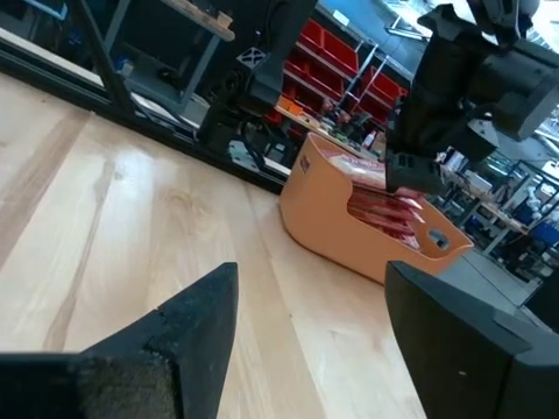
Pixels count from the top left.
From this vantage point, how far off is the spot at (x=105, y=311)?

It's roughly 244 millimetres from the lens.

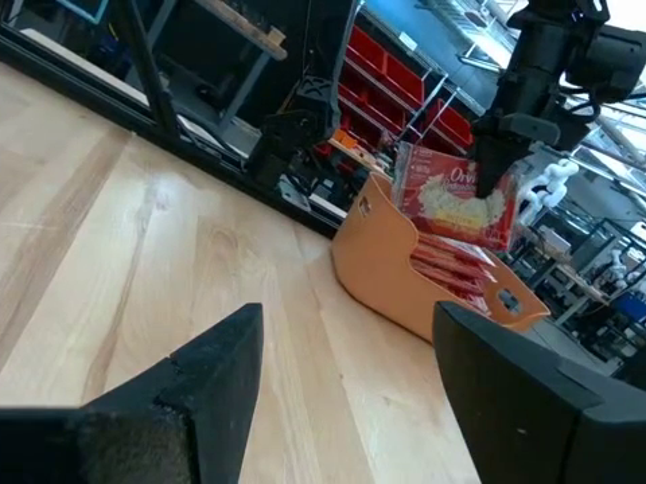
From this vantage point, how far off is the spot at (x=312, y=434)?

It's roughly 290 millimetres from the lens.

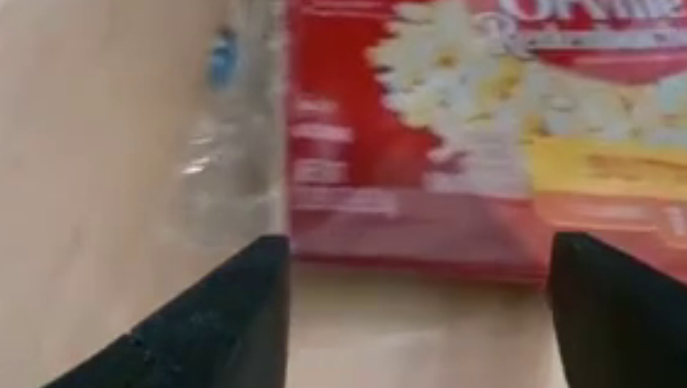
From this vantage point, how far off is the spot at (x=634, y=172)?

It's roughly 161 millimetres from the lens.

